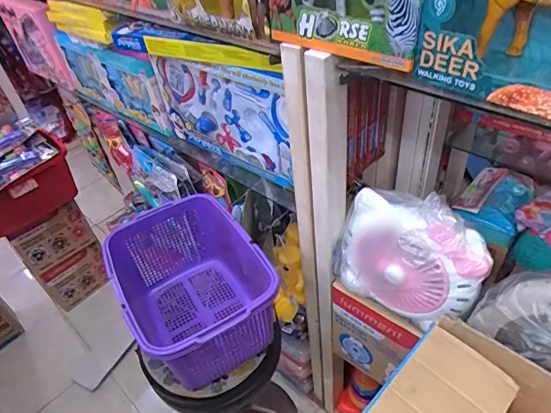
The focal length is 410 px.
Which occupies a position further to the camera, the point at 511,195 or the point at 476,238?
the point at 511,195

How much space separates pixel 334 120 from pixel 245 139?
0.357 meters

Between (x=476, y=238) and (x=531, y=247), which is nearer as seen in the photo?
(x=476, y=238)

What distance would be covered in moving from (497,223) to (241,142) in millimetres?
691

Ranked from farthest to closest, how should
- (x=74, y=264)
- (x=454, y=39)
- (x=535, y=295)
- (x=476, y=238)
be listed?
(x=74, y=264) → (x=476, y=238) → (x=535, y=295) → (x=454, y=39)

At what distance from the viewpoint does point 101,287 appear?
1846mm

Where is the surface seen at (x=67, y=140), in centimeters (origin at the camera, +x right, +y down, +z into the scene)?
(-129.6, -41.0, 256.8)

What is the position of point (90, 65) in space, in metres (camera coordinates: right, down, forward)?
(-0.556, -0.425, 1.237)

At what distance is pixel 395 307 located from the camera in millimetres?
812

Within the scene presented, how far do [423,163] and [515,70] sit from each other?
41.2cm

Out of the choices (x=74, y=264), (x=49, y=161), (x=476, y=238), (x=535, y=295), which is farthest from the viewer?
(x=74, y=264)

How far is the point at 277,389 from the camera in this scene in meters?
1.434

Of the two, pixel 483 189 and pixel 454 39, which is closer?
pixel 454 39

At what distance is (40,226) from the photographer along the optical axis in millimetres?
1554

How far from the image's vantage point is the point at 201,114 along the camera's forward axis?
1.018m

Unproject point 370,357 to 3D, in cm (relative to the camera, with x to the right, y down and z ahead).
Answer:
(22.4, 35.6, 96.9)

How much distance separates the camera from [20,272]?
2242 mm

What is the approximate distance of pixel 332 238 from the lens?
83.7 centimetres

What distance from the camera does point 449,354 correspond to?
0.613 m

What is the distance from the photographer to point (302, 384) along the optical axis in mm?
1388

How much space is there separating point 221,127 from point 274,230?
30.8cm

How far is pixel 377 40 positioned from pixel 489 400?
50.9 centimetres
